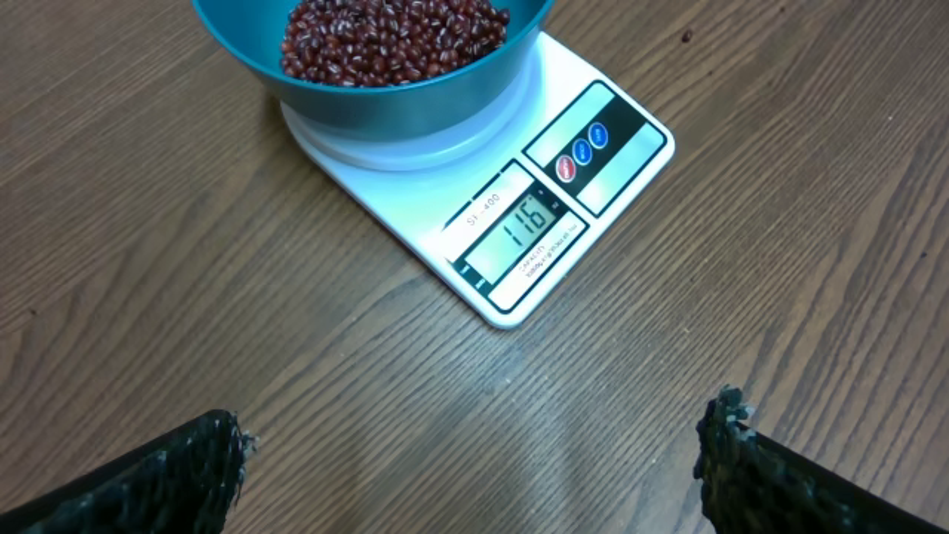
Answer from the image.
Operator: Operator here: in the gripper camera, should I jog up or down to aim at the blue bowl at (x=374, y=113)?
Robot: up
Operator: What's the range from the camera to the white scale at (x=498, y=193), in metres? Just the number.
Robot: 0.258
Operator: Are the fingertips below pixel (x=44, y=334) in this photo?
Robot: yes
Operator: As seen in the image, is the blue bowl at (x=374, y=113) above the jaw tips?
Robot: yes
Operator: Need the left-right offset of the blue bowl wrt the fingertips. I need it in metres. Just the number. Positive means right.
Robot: -0.042
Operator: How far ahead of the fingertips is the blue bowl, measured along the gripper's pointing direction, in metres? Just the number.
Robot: 0.136
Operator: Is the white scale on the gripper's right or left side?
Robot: right
